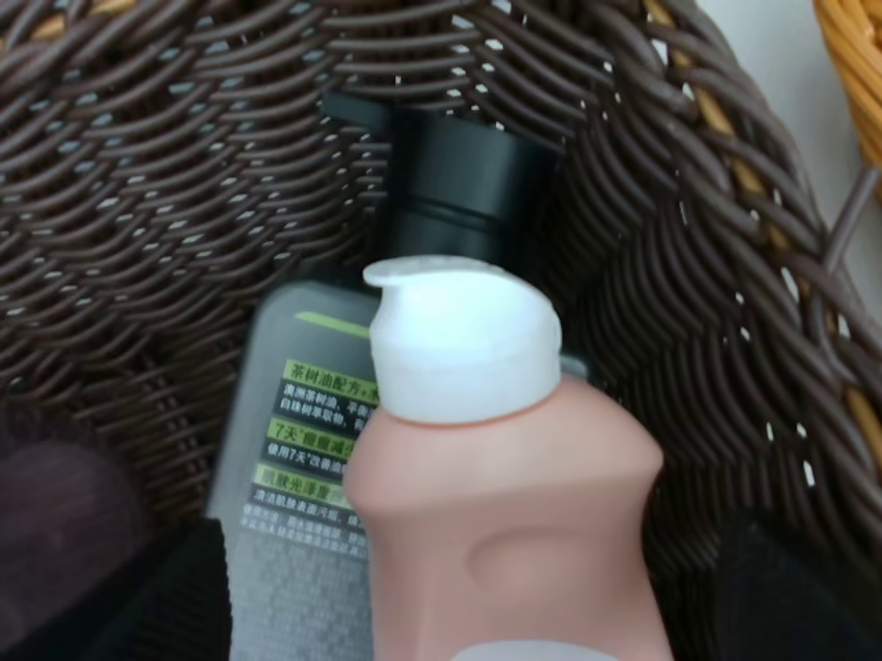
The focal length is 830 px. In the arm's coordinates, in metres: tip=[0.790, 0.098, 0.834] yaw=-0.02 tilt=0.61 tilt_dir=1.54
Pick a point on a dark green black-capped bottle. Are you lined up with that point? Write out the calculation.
Dark green black-capped bottle: pixel (310, 456)
Spot straight below the gripper: (471, 538)
Offset right in the picture ≈ -0.026 m
Offset up in the picture ≈ 0.012 m
Picture right, in the arm's axes = (cos(yaw), sin(yaw)) = (cos(-0.02), sin(-0.02)) = (1.000, -0.020)
Picture up, in the arm's axes = (-sin(yaw), cos(yaw)) = (0.020, 1.000)
Move = offset right · picture right + offset up · picture up = -0.026 · (1.000, -0.020) + 0.012 · (0.020, 1.000) = (-0.026, 0.013) m
Target = tip + move = (0.790, 0.098) + (-0.026, 0.013) = (0.764, 0.111) m
Distance to move = √((-0.026)² + 0.013²) = 0.029 m
Lined up (within 0.02 m)? 0.029 ≥ 0.02, so no
